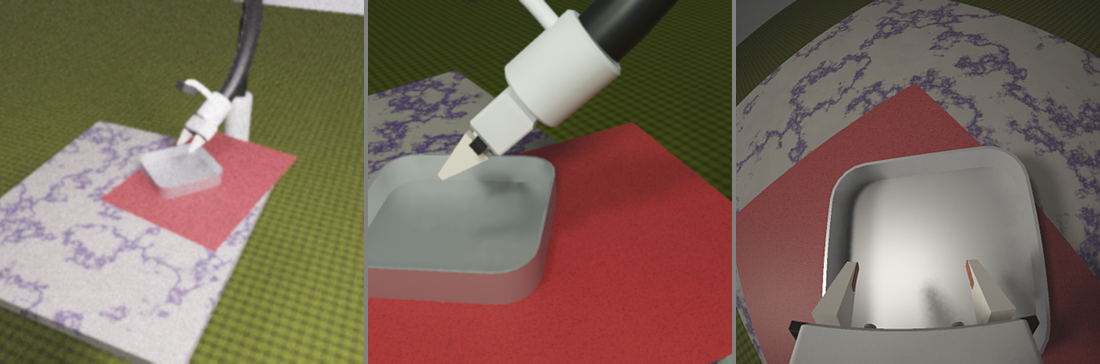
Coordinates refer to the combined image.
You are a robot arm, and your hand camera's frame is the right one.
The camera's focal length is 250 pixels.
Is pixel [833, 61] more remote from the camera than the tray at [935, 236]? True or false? true
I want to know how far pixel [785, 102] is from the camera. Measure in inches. Looks like 15.0 in.
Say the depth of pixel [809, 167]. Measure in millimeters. Its depth is about 297 mm.
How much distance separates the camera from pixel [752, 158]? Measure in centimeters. Close to 34.1 cm.
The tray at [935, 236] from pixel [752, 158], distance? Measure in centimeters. approx 32.2 cm
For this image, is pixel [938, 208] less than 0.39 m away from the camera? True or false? true
